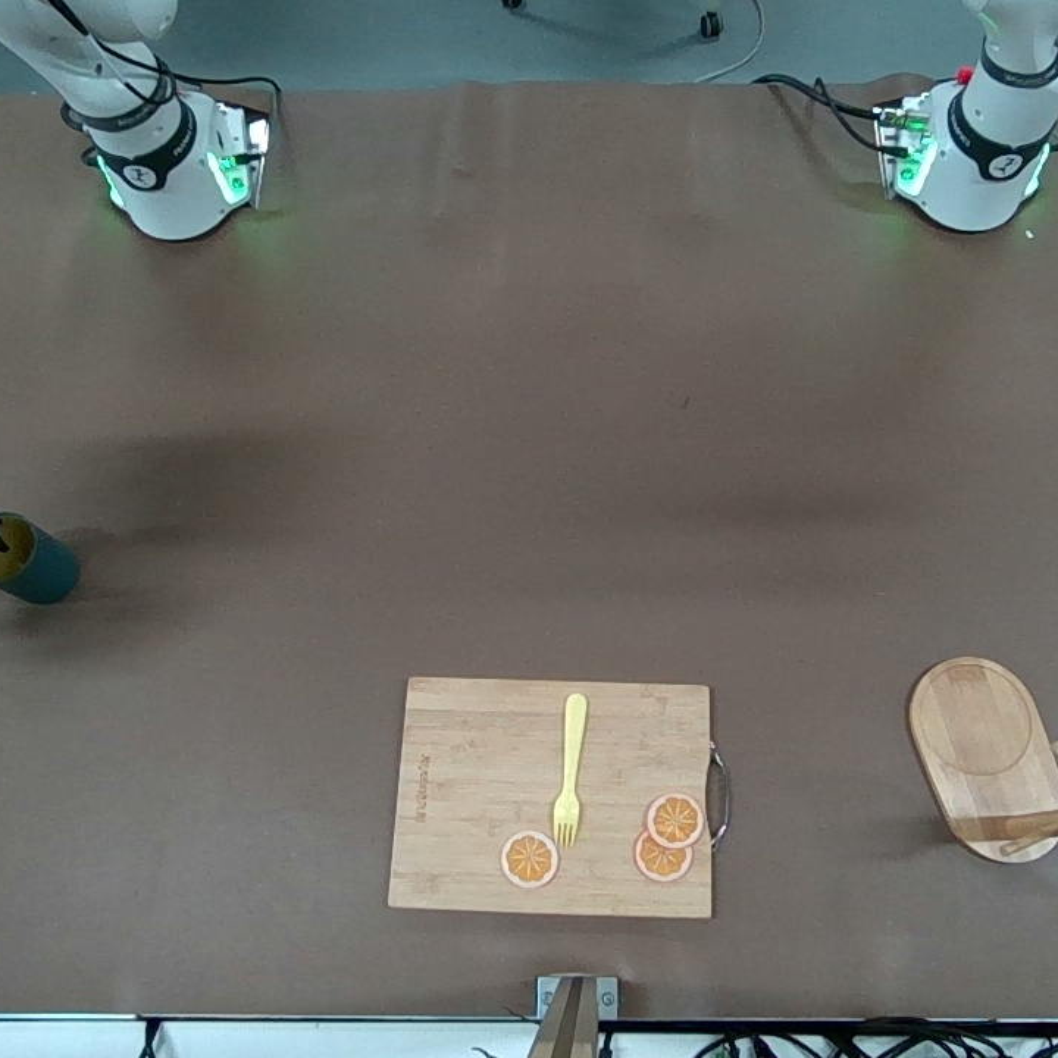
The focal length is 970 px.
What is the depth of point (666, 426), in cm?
118.3
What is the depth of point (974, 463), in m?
1.16
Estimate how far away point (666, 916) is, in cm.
97.7
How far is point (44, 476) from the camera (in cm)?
117.4
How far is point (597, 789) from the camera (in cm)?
101.6
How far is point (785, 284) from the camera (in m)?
1.26
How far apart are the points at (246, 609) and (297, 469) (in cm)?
18.0
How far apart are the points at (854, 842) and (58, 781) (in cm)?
85.2
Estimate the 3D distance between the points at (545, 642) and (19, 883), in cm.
60.2
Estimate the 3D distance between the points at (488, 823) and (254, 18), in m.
2.32
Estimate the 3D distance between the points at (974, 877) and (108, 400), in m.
1.14
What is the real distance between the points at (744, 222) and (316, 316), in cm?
57.4
